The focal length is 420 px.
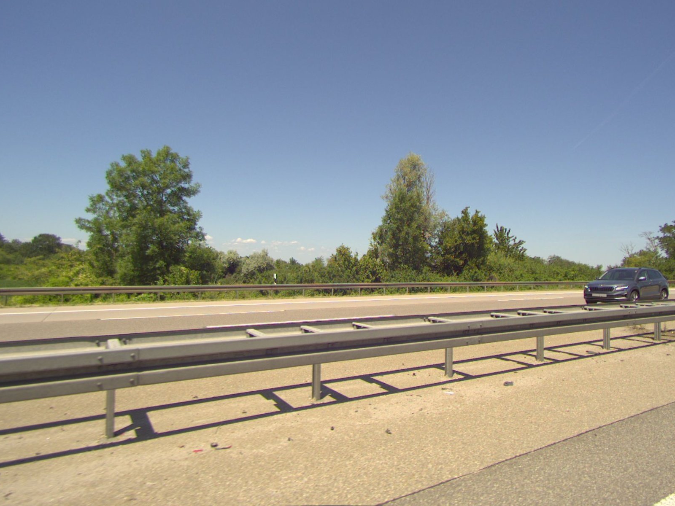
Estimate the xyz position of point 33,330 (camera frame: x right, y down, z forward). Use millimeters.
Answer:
(-6895, 1687, 9409)

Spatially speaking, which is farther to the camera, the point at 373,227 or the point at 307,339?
the point at 373,227

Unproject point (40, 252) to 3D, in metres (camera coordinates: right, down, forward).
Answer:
(-18.44, -0.02, 25.79)

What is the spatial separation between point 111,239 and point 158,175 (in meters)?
6.04

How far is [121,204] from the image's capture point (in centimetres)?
2552

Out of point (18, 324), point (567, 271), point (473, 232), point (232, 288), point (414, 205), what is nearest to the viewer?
point (18, 324)

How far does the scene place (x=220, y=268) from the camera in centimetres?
2928

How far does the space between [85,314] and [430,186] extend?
33.3 m

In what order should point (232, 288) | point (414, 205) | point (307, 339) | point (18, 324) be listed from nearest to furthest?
point (307, 339)
point (18, 324)
point (232, 288)
point (414, 205)

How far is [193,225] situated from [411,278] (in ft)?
52.4

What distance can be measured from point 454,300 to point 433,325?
49.9 ft

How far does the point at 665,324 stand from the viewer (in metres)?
10.4

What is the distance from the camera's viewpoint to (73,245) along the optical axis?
85.3 ft

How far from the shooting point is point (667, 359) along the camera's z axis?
21.1ft

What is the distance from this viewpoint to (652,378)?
5.44 m

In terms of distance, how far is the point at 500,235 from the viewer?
48.8 m

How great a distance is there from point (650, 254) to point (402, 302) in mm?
59552

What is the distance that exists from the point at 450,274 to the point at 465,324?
30.0m

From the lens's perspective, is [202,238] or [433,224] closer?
[202,238]

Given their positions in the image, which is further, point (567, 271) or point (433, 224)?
point (567, 271)

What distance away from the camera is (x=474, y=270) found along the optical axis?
35391 mm

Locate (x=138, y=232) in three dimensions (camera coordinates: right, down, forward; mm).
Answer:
(-11840, -1166, 24760)

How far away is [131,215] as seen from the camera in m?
24.6
